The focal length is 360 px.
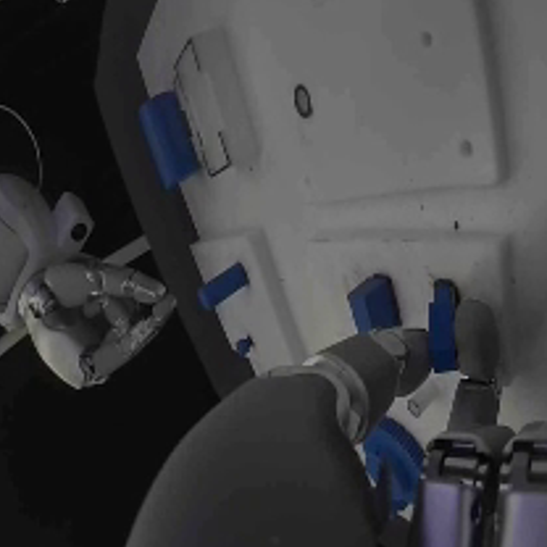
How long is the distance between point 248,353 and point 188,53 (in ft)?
0.773

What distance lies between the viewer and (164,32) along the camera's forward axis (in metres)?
0.292

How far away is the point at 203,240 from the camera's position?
35.8 centimetres

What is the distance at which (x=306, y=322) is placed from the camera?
0.860 ft

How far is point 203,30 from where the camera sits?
0.235 meters

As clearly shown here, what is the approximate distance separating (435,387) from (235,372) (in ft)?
1.338

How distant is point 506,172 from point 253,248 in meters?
0.187

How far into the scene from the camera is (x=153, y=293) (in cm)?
34.2

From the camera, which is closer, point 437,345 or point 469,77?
point 469,77

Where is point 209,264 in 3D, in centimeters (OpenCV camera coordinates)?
(-6.3, -0.8, 35.9)

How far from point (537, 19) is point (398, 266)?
3.75 inches

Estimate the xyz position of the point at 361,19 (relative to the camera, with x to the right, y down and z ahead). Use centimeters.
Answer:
(2.6, -7.5, 12.0)

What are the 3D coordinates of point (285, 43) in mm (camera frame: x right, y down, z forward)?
(1, -85, 160)

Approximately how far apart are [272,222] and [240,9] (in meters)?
0.110

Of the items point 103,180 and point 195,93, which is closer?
point 195,93

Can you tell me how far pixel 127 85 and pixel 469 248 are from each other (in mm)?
482

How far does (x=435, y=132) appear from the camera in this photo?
0.363 feet

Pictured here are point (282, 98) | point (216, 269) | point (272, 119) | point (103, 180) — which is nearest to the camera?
point (282, 98)

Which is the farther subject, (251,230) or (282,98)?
(251,230)

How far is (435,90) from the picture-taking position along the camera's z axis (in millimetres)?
105

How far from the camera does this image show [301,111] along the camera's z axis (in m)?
0.168

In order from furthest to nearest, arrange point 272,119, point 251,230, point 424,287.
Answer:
point 251,230 → point 272,119 → point 424,287

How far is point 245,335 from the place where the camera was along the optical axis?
35.1 centimetres
